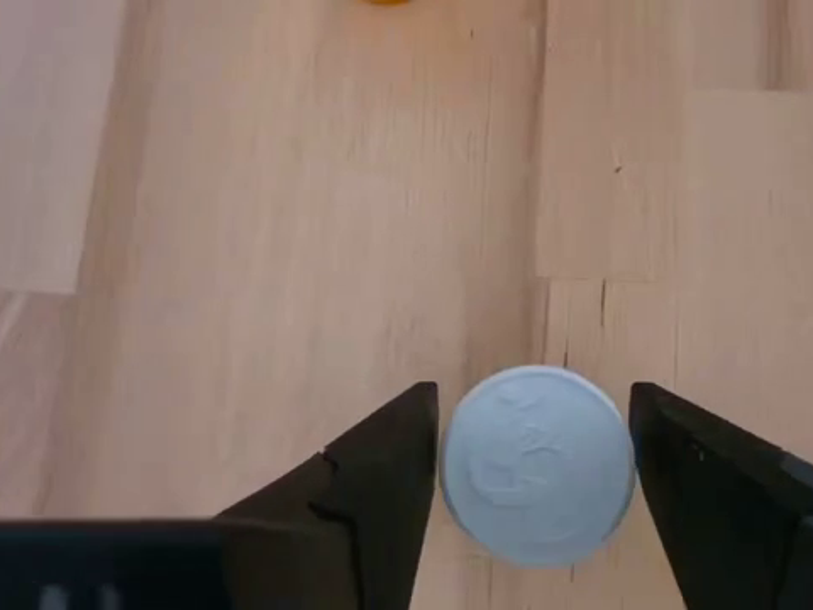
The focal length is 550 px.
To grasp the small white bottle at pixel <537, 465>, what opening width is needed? My estimate is 32 millimetres.
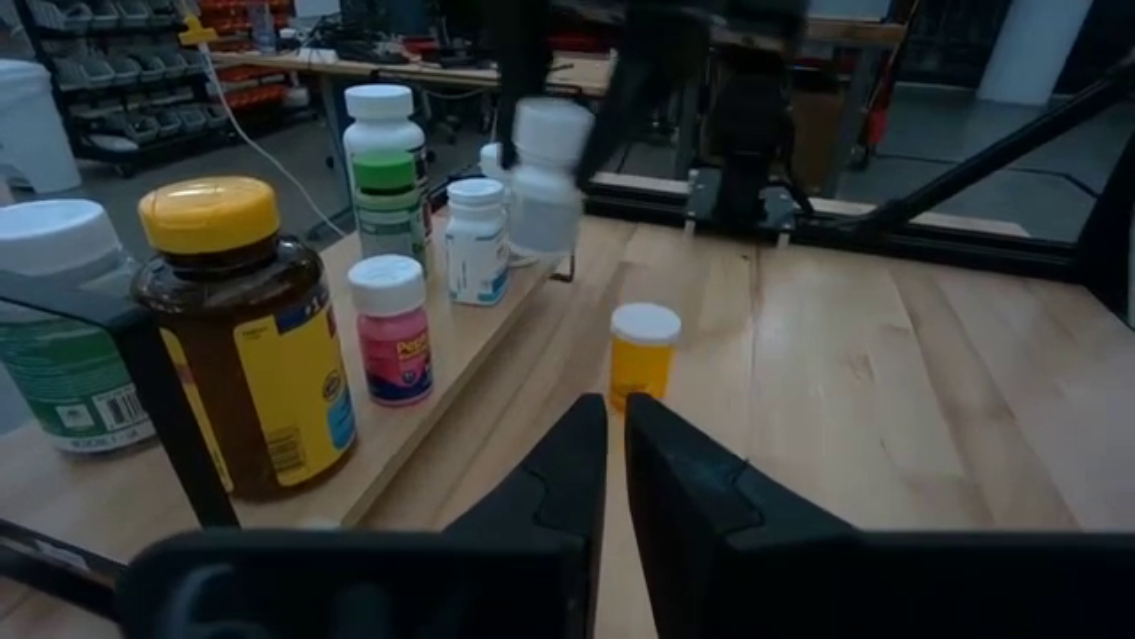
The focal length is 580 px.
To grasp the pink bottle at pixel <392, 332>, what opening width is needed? My estimate is 36 millimetres.
